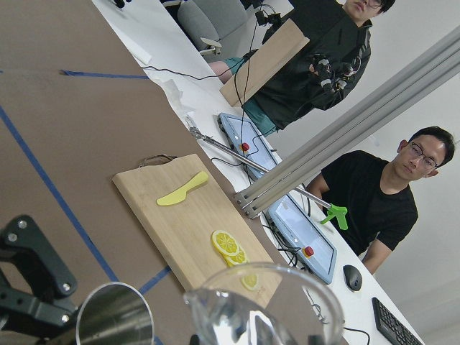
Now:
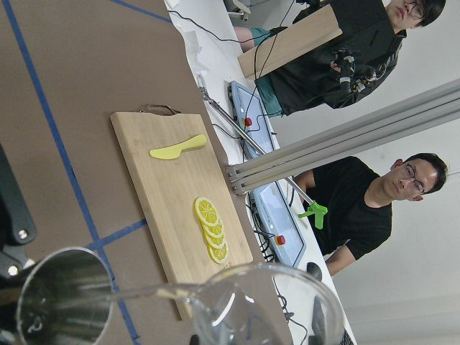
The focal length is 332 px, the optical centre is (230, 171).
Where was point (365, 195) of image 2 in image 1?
[380, 184]
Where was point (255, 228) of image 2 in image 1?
[280, 246]
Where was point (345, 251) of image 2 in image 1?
[378, 245]
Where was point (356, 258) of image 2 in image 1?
[391, 249]
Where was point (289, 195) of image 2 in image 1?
[305, 205]
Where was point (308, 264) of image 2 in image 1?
[344, 267]
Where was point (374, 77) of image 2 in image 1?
[352, 71]
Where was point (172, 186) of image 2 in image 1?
[186, 228]
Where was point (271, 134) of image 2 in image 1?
[271, 152]
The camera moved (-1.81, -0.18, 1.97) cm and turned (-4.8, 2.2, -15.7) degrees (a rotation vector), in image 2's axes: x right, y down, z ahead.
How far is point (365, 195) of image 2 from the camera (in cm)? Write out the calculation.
Same point in image 1: (380, 184)
Lens distortion: small
Corrected for the turn = (380, 184) rotated by (4.8, -2.2, 15.7) degrees = (359, 194)
Parallax in x = 359 - 365 = -6 px, too small to triangulate
Depth by eye ≈ 156.4 cm
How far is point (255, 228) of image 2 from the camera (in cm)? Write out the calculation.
Same point in image 1: (280, 246)
Lens distortion: small
Corrected for the turn = (280, 246) rotated by (4.8, -2.2, 15.7) degrees = (249, 226)
Parallax in x = 249 - 255 = -6 px, too small to triangulate
Depth by eye ≈ 99.4 cm
